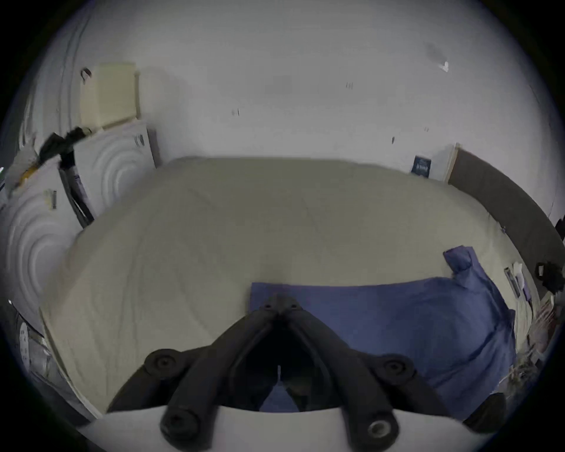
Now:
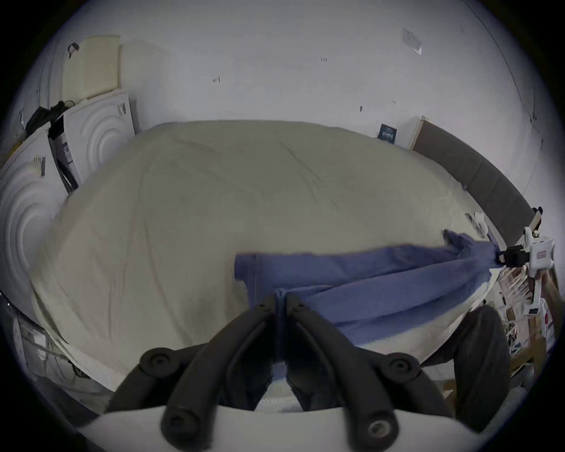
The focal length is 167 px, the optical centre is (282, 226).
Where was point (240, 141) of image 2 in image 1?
[252, 197]
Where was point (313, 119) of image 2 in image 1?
[341, 155]
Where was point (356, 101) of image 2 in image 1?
[388, 131]
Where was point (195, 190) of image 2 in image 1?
[184, 285]
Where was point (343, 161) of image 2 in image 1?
[377, 226]
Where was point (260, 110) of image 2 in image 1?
[282, 146]
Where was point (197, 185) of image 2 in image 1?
[187, 276]
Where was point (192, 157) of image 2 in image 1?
[192, 222]
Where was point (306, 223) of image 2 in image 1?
hidden
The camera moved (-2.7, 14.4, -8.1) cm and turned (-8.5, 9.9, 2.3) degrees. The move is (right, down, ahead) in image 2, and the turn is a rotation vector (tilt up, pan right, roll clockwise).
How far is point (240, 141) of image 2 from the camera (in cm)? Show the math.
In image 1: (252, 197)
Lens distortion: too large to triangulate
Depth by eye: about 51.1 cm
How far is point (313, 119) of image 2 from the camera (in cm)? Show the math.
In image 1: (341, 155)
Lens distortion: too large to triangulate
Depth by eye: about 96.2 cm
